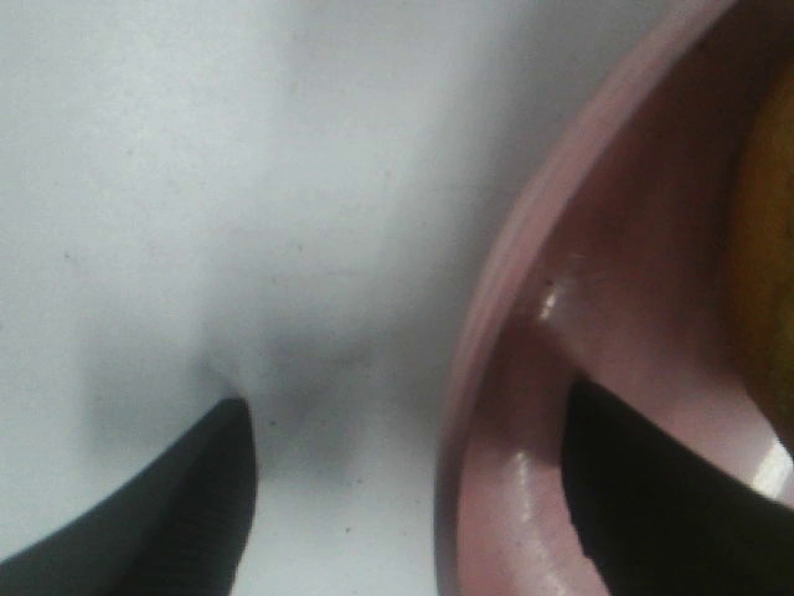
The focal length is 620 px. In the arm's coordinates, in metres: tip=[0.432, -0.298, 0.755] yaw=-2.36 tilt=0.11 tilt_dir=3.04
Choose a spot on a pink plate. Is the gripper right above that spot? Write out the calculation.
Pink plate: pixel (470, 349)
Going straight down, the gripper lands at: (398, 437)
Gap right in the image ≈ 0.011 m
Gap up in the image ≈ 0.024 m
Image right, in the arm's axes = (cos(yaw), sin(yaw)) = (cos(-2.36), sin(-2.36)) = (-0.710, -0.704)
Image up, in the arm's axes = (-sin(yaw), cos(yaw)) = (0.704, -0.710)
Move = gap right × image right + gap up × image up = 0.011 × (-0.710, -0.704) + 0.024 × (0.704, -0.710) = (0.009, -0.025) m
New position = tip + move = (0.432, -0.298) + (0.009, -0.025) = (0.441, -0.323) m
Length of the move = √(0.009² + (-0.025)²) = 0.027 m
Lined up (within 0.02 m)? 0.027 ≥ 0.02, so no
